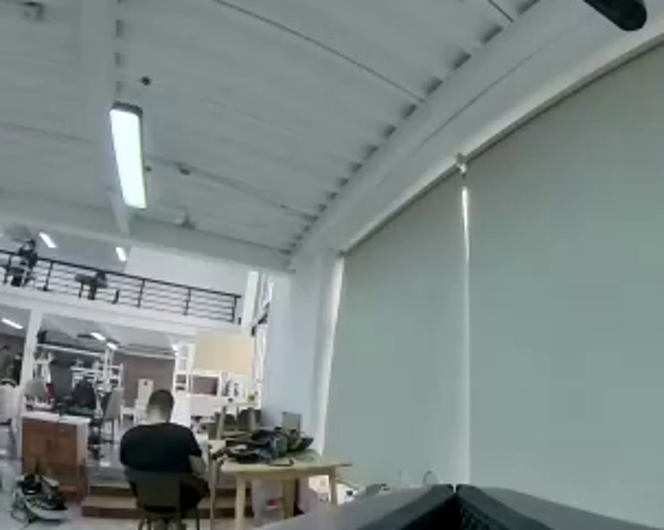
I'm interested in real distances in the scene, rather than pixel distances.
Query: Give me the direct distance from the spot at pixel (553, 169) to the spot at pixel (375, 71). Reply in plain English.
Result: The segment joining the spot at pixel (553, 169) and the spot at pixel (375, 71) has a length of 114 cm.
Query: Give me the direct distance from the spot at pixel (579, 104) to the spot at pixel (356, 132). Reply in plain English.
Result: The segment joining the spot at pixel (579, 104) and the spot at pixel (356, 132) has a length of 145 cm.
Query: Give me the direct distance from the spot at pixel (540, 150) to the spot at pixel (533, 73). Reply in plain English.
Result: The segment joining the spot at pixel (540, 150) and the spot at pixel (533, 73) has a length of 39 cm.
